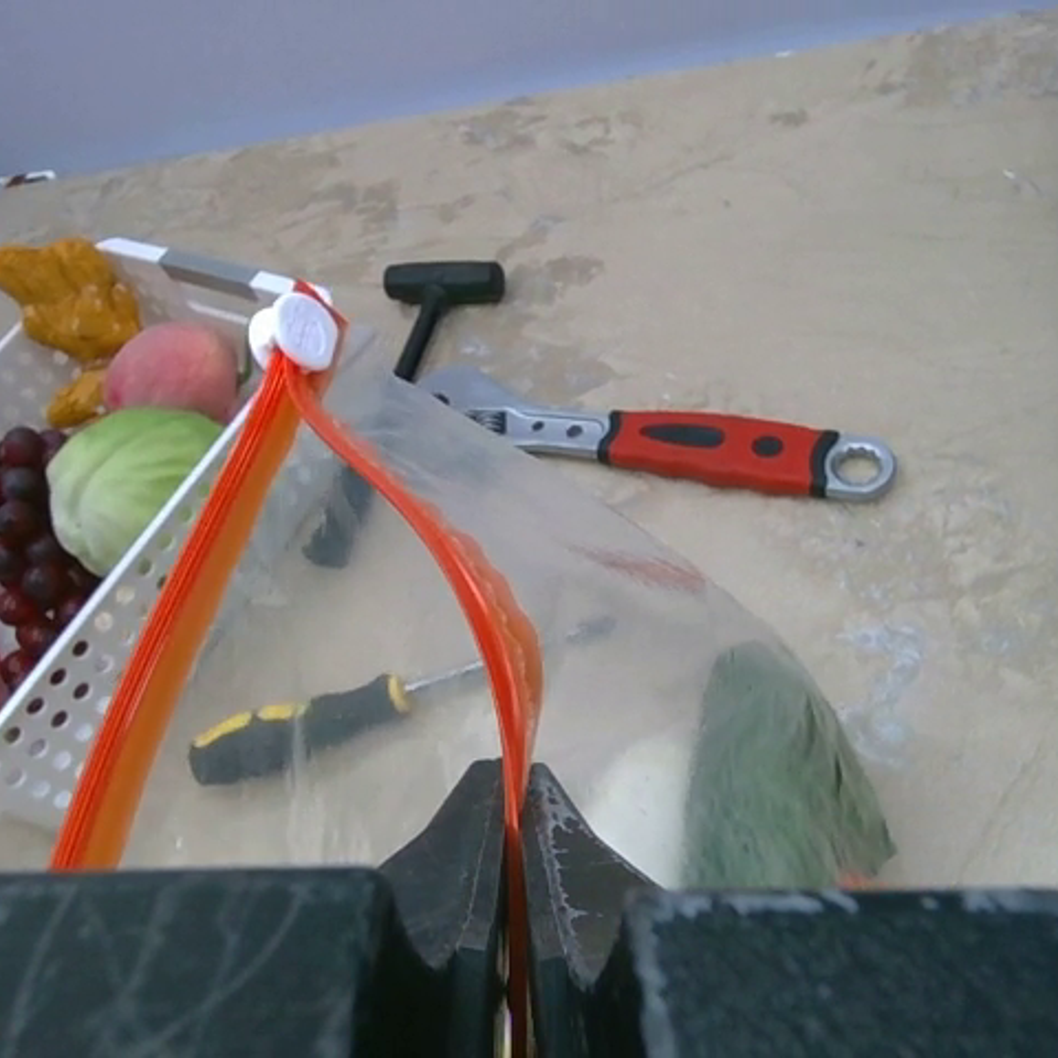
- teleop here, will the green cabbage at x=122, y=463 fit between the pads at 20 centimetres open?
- yes
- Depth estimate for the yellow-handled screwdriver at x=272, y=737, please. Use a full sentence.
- From where the picture was taken, the yellow-handled screwdriver at x=272, y=737 is about 42.2 centimetres away.
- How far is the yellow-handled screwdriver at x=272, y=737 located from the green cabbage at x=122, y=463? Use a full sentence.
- The segment joining the yellow-handled screwdriver at x=272, y=737 and the green cabbage at x=122, y=463 has a length of 14.7 centimetres.
